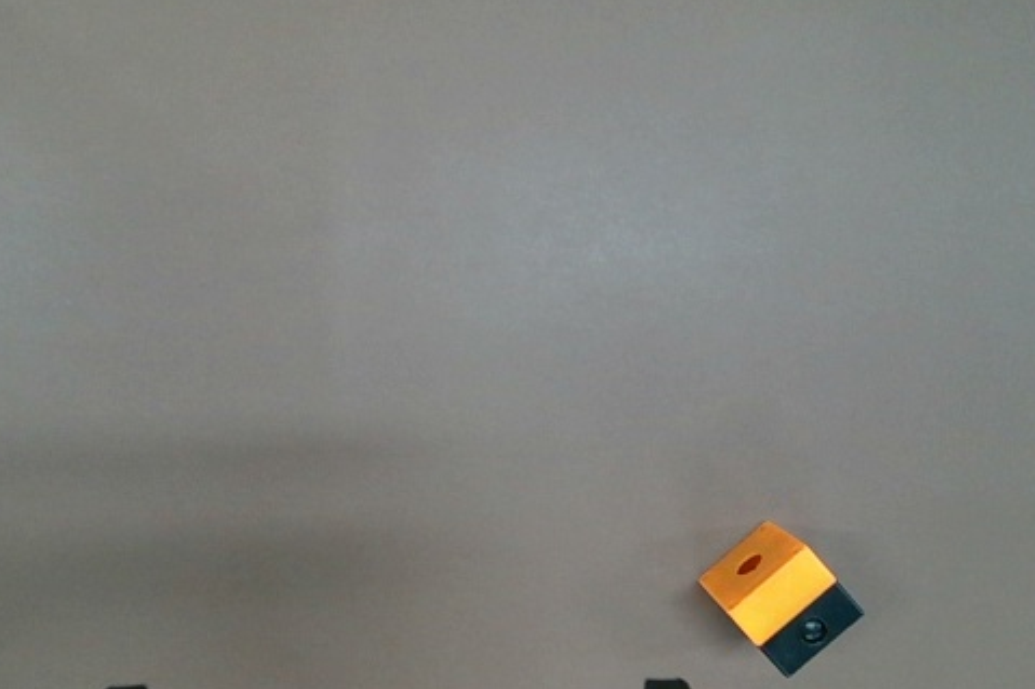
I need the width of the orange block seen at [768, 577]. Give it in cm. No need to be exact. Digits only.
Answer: 7
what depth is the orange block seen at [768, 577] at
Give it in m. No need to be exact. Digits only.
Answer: 0.57
